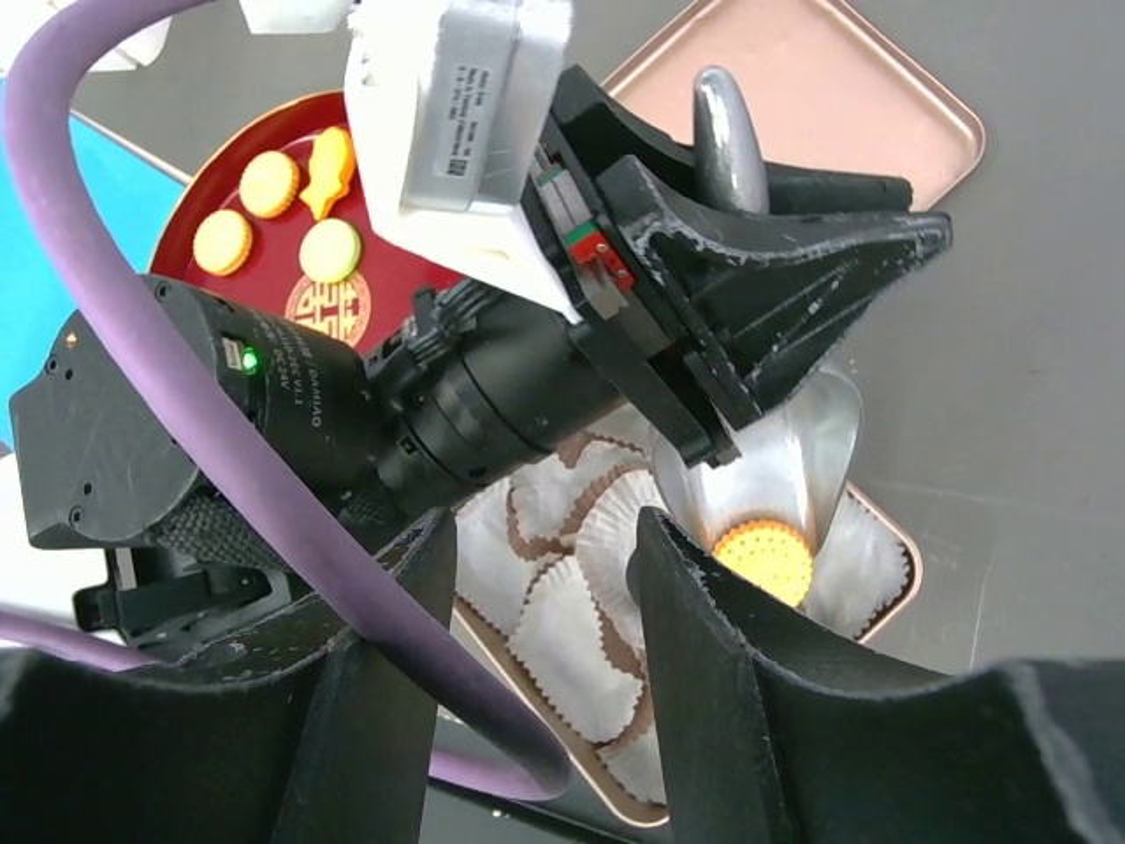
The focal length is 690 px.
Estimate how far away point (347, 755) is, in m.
0.069
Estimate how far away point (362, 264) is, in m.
0.468
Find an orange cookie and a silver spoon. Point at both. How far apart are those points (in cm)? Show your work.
Orange cookie: at (765, 556), depth ~ 31.6 cm
Silver spoon: at (730, 132), depth ~ 17.1 cm
Difference across the image ~ 14.2 cm
Depth difference = 31.6 - 17.1 = 14.5 cm
Total distance = sqrt(difference across the image**2 + depth difference**2) = sqrt(14.2**2 + 14.5**2) = 20.3 cm
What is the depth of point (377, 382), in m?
0.193
